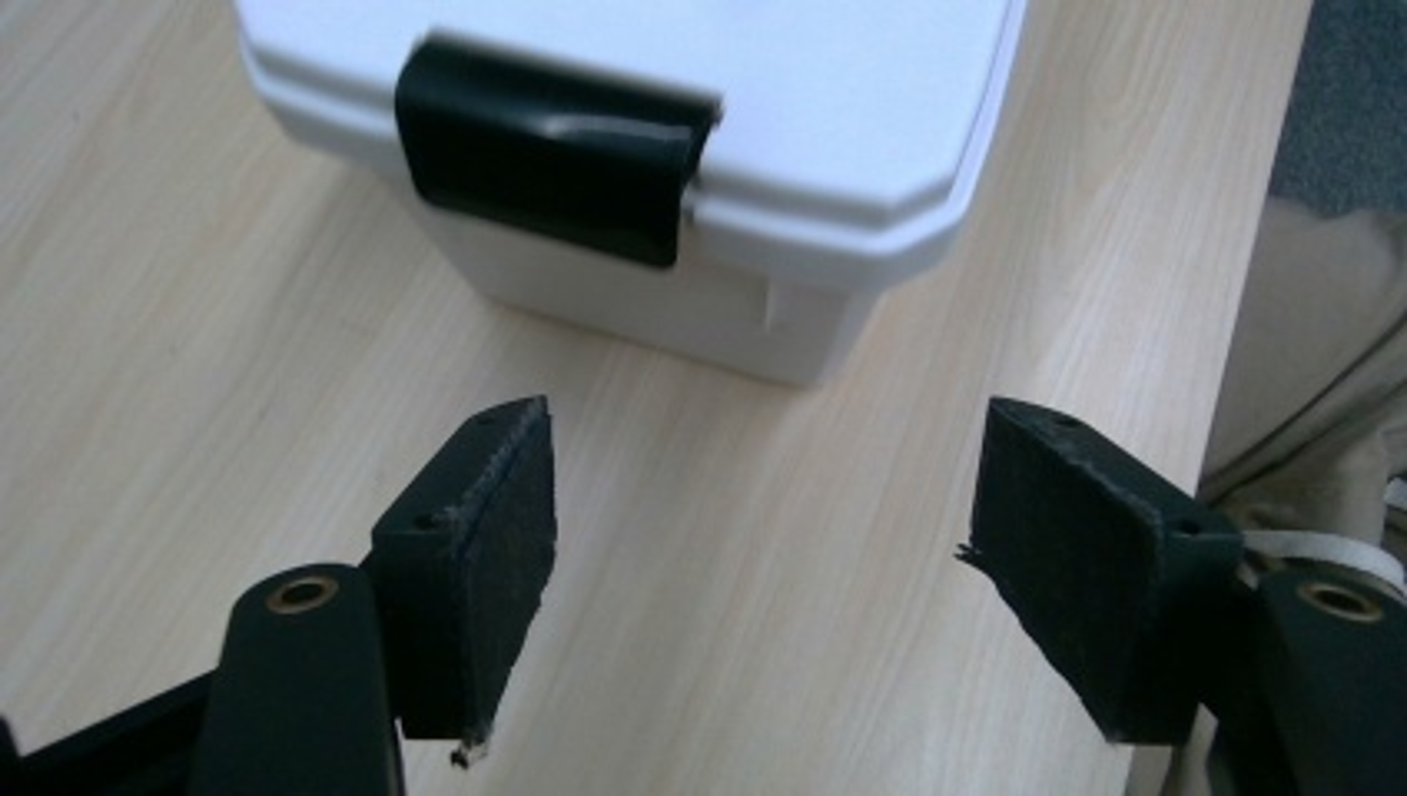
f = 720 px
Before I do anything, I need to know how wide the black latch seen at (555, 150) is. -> 34 mm
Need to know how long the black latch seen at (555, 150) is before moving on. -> 65 mm
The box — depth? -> 146 mm
